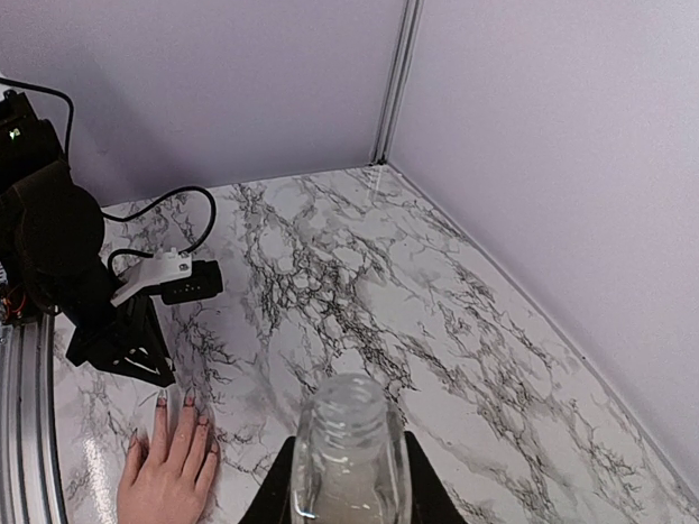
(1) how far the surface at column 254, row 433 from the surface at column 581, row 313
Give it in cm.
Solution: 51.1 cm.
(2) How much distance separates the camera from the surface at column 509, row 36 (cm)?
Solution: 54.1 cm.
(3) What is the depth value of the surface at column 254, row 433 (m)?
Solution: 0.378 m.
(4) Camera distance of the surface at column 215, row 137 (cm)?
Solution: 70.5 cm.
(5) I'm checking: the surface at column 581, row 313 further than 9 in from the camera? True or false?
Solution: True.
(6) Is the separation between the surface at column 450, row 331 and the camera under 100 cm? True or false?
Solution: True.
